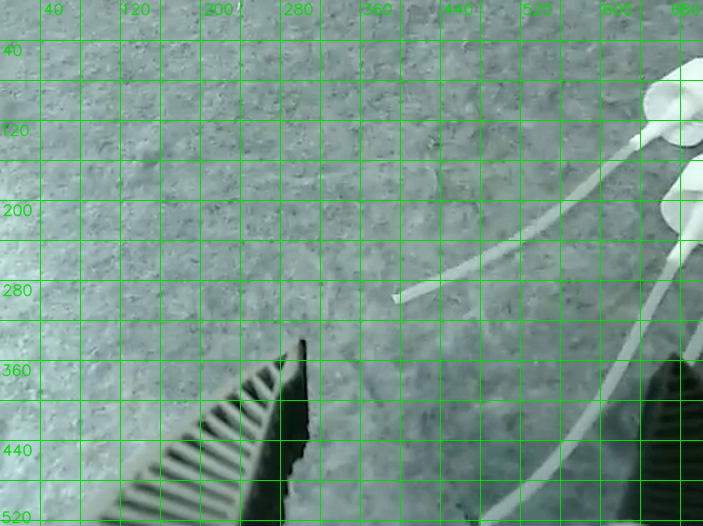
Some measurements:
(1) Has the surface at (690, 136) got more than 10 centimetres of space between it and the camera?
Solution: yep
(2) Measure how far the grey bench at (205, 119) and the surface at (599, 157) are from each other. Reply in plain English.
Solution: I'd say 12.6 centimetres.
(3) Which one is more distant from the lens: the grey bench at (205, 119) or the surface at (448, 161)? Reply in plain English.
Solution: The grey bench at (205, 119) is further away.
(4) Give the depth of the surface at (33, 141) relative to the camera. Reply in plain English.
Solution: It's 23.0 centimetres away.
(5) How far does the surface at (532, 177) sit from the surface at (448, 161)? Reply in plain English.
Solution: Straight line: 2.5 centimetres.
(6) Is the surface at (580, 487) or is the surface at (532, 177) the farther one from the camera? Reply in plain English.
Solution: It would be the surface at (532, 177).
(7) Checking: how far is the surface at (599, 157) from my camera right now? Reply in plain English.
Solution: 17.9 centimetres from the camera.
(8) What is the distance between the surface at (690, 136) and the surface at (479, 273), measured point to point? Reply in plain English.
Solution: I get 6.8 centimetres.
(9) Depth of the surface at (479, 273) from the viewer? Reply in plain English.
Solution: 17.2 centimetres.
